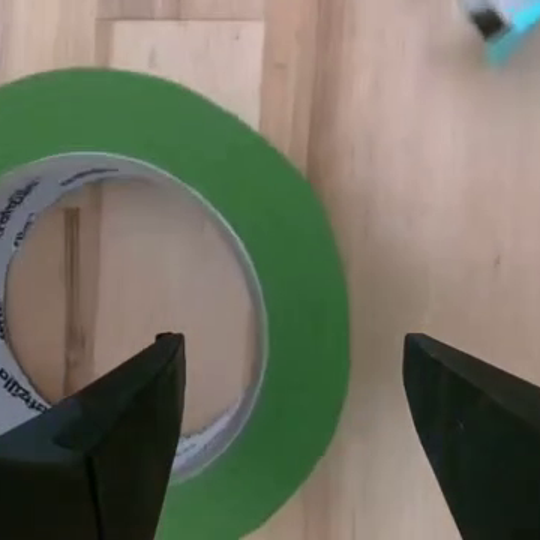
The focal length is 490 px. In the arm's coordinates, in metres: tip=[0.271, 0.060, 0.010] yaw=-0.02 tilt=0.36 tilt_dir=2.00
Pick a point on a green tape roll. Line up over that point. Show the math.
Green tape roll: pixel (108, 285)
Going straight down, the gripper lands at: (299, 359)
Gap right in the picture ≈ -0.054 m
Gap up in the picture ≈ 0.015 m
Picture right, in the arm's axes = (cos(yaw), sin(yaw)) = (cos(-0.02), sin(-0.02)) = (1.000, -0.020)
Picture up, in the arm's axes = (-sin(yaw), cos(yaw)) = (0.020, 1.000)
Move = gap right * picture right + gap up * picture up = -0.054 * (1.000, -0.020) + 0.015 * (0.020, 1.000) = (-0.054, 0.016) m
Goal = tip + move = (0.271, 0.060) + (-0.054, 0.016) = (0.217, 0.076) m
Length of the move = sqrt((-0.054)^2 + 0.016^2) = 0.056 m
Lined up to begin with (within 0.02 m)? 0.056 >= 0.02, so no
